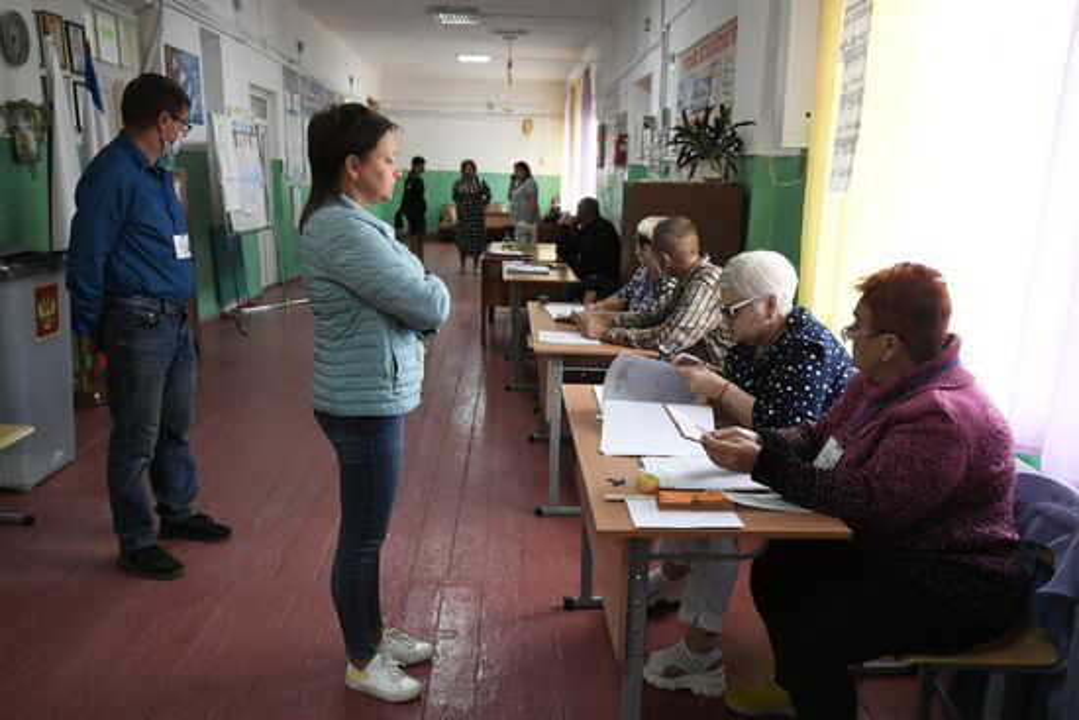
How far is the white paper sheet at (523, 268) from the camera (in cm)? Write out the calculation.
Edge pixels: (503, 266), (549, 268)
Actual size ≈ 32.4 cm
Apparent size = sqrt((549 - 503)^2 + (268 - 266)^2) = 46 px
Focal length ≈ 820 px
Depth = focal length * actual size / apparent size = 820 * 32.4 / 46 = 577.6 cm
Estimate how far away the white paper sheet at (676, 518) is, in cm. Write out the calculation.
Edge pixels: (628, 513), (736, 513)
Actual size ≈ 20.0 cm
Apparent size = 736 - 628 = 108 px
Depth = focal length * actual size / apparent size = 820 * 20.0 / 108 = 151.9 cm
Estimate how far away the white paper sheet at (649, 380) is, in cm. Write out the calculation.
Edge pixels: (602, 398), (696, 399)
Actual size ≈ 26.3 cm
Apparent size = sqrt((696 - 602)^2 + (399 - 398)^2) = 94 px
Depth = focal length * actual size / apparent size = 820 * 26.3 / 94 = 229.4 cm
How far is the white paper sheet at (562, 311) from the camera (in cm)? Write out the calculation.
Edge pixels: (544, 308), (584, 310)
Actual size ≈ 19.0 cm
Apparent size = sqrt((584 - 544)^2 + (310 - 308)^2) = 40 px
Depth = focal length * actual size / apparent size = 820 * 19.0 / 40 = 389.5 cm
